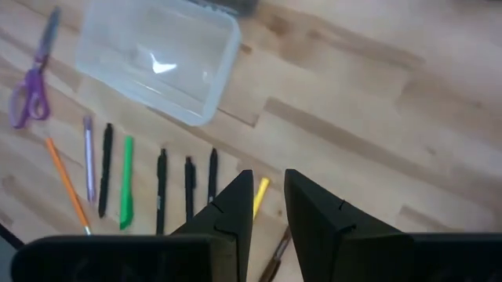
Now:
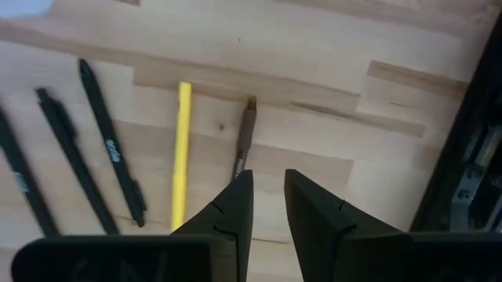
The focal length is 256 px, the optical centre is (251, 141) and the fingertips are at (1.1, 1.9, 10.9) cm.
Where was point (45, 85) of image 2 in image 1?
[191, 155]
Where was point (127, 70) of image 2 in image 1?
[235, 160]
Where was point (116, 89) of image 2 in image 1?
[225, 169]
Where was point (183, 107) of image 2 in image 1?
[260, 192]
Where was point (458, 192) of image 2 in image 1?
out of view
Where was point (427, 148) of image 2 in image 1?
out of view
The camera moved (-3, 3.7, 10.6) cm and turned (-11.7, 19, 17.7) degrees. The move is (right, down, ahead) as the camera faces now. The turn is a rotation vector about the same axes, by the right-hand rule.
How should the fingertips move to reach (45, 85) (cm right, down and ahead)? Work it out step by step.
Same point in image 1: (191, 155)
Lens distortion: small
Without the rotation = (191, 155) rotated by (11.7, -19, -17.7) degrees = (91, 136)
Parallax in y = 136 − 85 = 51 px
Pixels from centre = 136 − 141 = -5 px
Depth = (focal length × move down − pixels from centre × move ahead) / parallax = (256 × 3.7 − (-5) × 10.6) / 51 = (947.2 − (-53)) / 51 = 1000.2 / 51 = 19.6 cm
Right of the camera ≈ -16.0 cm
Down from the camera ≈ -4.3 cm
Offset = (right, down, depth) − fingertips = (-16.0, -4.3, 19.6) − (1.1, 1.9, 10.9) = (-17.1, -6.2, 8.7) cm
Is that point where the fingertips would close? no
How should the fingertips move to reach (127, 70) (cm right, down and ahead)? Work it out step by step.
Same point in image 1: (235, 160)
Lens distortion: small
Without the rotation = (235, 160) rotated by (11.7, -19, -17.7) degrees = (144, 126)
Parallax in y = 126 − 70 = 56 px
Pixels from centre = 126 − 141 = -15 px
Depth = (focal length × move down − pixels from centre × move ahead) / parallax = (256 × 3.7 − (-15) × 10.6) / 56 = (947.2 − (-159)) / 56 = 1106.2 / 56 = 19.8 cm
Right of the camera ≈ -9.7 cm
Down from the camera ≈ -5.6 cm
Offset = (right, down, depth) − fingertips = (-9.7, -5.6, 19.8) − (1.1, 1.9, 10.9) = (-10.8, -7.5, 8.9) cm
Is that point where the fingertips would close? no
